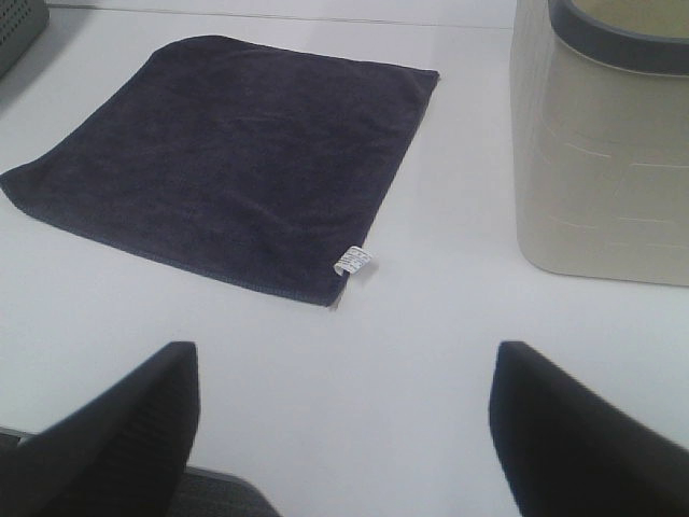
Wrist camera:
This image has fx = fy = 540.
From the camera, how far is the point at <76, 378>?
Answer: 0.389 m
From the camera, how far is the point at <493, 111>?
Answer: 0.556 m
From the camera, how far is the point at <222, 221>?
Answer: 0.477 m
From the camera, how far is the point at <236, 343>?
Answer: 0.399 m
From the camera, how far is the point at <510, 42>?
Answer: 0.633 m
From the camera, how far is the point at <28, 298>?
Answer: 0.436 m
